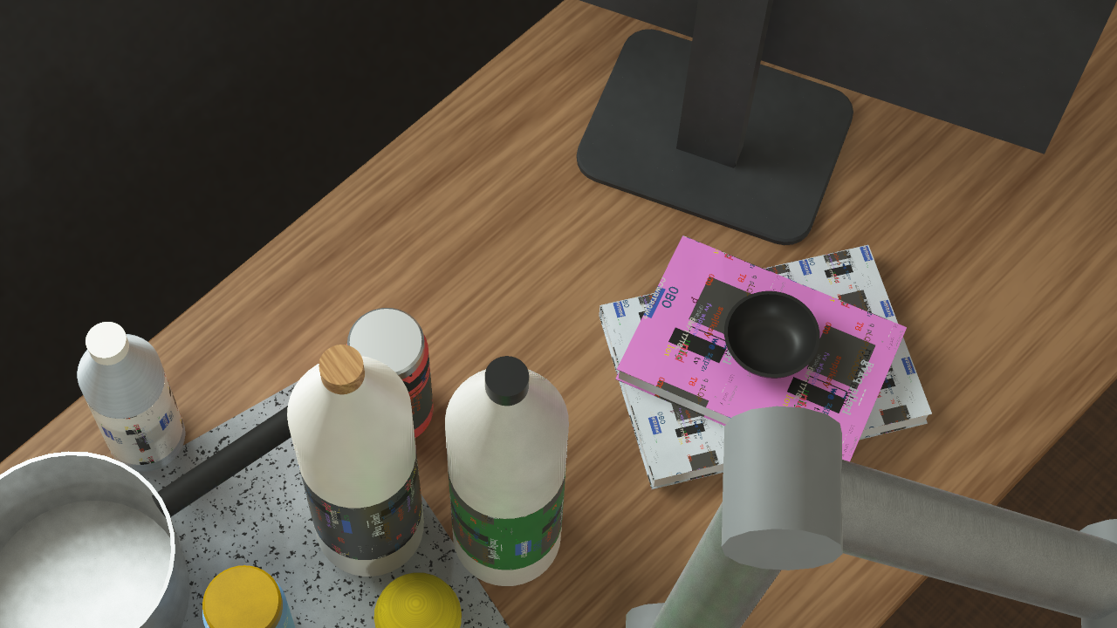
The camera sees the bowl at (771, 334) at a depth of 5.4 ft.
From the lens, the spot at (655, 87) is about 5.9 ft away.
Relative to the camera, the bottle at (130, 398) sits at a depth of 4.9 ft.
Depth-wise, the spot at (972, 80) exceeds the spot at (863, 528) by 1.6 ft.
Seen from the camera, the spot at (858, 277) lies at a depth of 5.6 ft.
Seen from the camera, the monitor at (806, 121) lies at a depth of 5.8 ft.
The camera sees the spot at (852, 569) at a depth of 5.2 ft.
